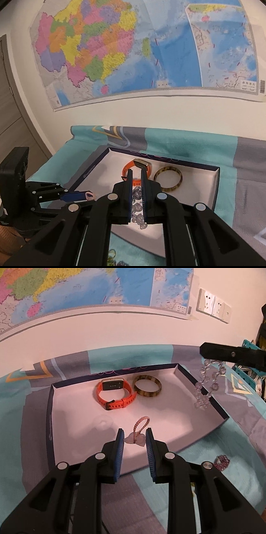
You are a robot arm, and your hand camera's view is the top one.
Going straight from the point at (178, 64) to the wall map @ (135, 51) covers eleven centimetres.
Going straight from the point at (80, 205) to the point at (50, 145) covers one hundred fifty-four centimetres.
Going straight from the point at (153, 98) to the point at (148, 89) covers three centimetres.
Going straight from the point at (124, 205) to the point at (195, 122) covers twenty-seven centimetres.
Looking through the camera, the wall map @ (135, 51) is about twenty-five centimetres away.
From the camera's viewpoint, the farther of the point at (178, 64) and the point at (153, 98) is the point at (153, 98).
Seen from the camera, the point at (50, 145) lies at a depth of one hundred twenty-seven centimetres.
